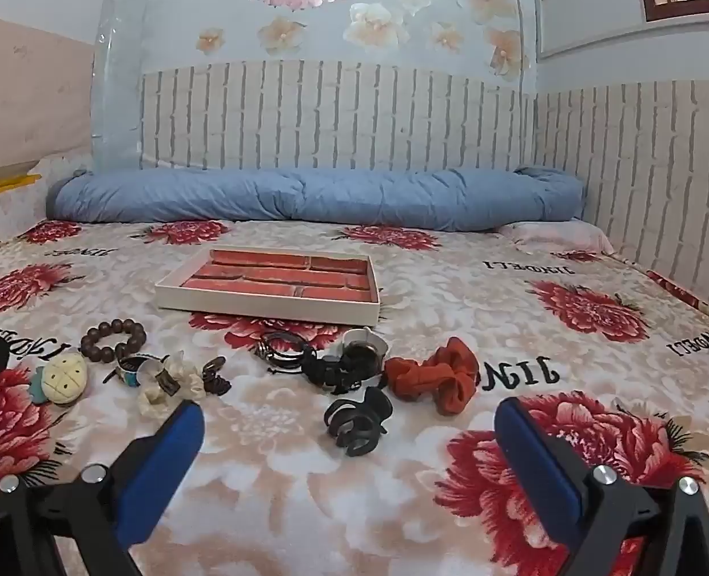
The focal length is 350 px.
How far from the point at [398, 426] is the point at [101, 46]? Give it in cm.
188.1 cm
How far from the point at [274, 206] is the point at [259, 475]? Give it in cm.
94.1 cm
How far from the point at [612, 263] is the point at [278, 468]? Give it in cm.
113.2 cm
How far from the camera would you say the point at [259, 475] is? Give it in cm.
22.5 cm
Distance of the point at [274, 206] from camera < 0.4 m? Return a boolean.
False
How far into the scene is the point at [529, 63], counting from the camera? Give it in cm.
130.9 cm
